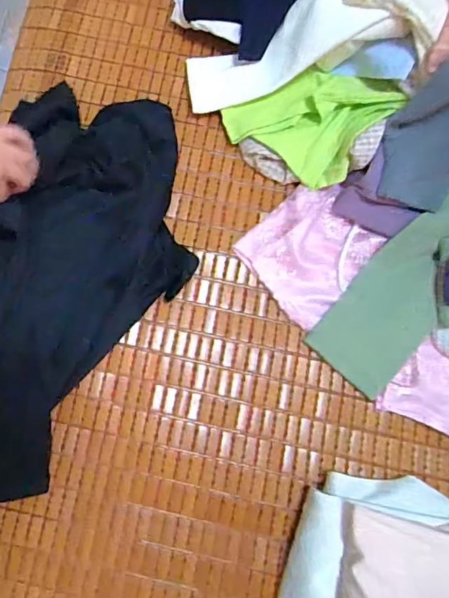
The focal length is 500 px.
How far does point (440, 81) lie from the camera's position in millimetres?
538

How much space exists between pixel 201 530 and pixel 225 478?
5.8cm

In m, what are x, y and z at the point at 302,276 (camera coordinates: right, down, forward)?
(0.084, -0.030, 0.598)

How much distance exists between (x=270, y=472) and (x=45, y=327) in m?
0.291

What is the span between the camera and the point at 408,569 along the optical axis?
19.73 inches

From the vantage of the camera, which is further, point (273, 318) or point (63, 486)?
point (273, 318)

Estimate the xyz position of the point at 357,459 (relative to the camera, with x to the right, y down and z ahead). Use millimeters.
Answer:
(137, 169, 594)

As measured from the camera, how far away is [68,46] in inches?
23.40

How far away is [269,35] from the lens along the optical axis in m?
0.601

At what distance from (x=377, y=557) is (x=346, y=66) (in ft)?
1.703

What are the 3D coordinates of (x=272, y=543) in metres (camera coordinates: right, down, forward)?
(0.043, 0.252, 0.568)

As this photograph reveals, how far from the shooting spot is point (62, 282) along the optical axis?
540 mm

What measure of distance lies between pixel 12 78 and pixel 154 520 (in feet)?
1.824

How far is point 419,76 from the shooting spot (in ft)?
1.827

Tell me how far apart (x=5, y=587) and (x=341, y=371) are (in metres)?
0.422

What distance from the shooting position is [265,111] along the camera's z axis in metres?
0.606

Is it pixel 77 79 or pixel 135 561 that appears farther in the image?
pixel 77 79

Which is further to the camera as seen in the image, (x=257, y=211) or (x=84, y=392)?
(x=257, y=211)

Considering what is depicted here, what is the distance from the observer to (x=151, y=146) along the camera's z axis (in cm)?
56.5

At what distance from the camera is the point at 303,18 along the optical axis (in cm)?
58.0

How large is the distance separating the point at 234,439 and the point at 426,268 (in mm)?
290
